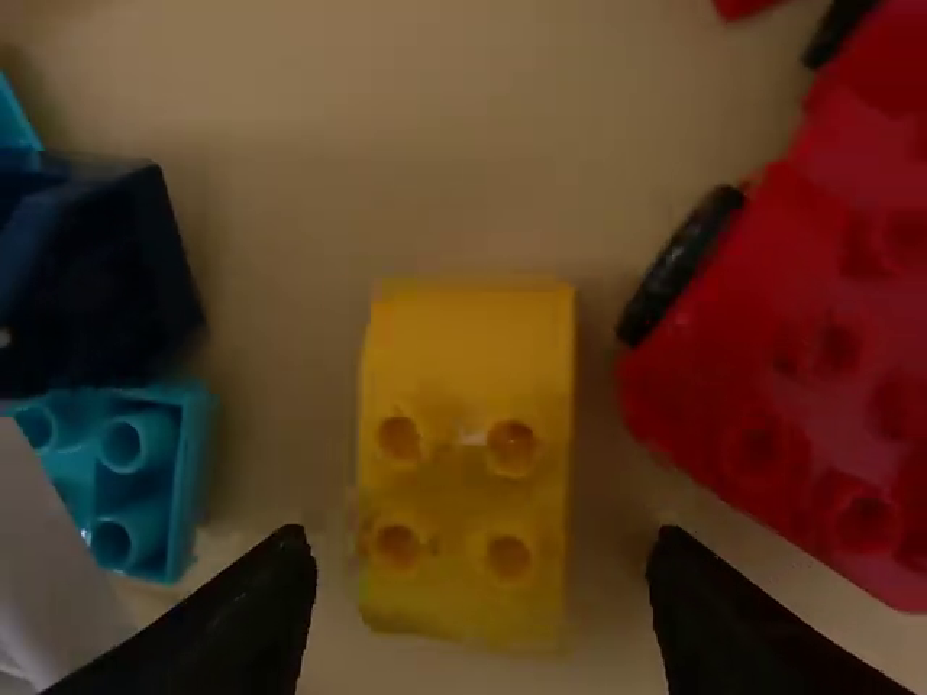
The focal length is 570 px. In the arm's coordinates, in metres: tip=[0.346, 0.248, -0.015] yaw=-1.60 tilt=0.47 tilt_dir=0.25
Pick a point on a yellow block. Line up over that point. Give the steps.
Yellow block: pixel (467, 506)
Where the gripper would land: (478, 558)
Gap right in the picture ≈ 0.000 m
Gap up in the picture ≈ 0.013 m
Picture right, in the arm's axes = (cos(yaw), sin(yaw)) = (cos(-1.60), sin(-1.60)) = (-0.029, -1.000)
Picture up, in the arm's axes = (-sin(yaw), cos(yaw)) = (1.000, -0.029)
Move = gap right × picture right + gap up × picture up = 0.000 × (-0.029, -1.000) + 0.013 × (1.000, -0.029) = (0.013, 0.000) m
New position = tip + move = (0.346, 0.248) + (0.013, 0.000) = (0.359, 0.248) m
Length of the move = √(0.013² + 0.000²) = 0.013 m
Already lined up (within 0.02 m)? 0.013 < 0.02, so yes
